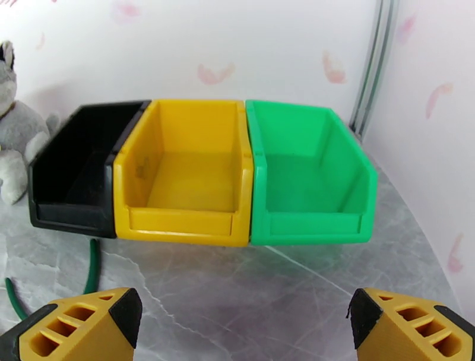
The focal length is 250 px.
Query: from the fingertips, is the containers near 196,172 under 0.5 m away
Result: Yes
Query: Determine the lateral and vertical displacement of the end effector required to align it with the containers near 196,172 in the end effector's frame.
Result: 0.061 m left; 0.048 m down
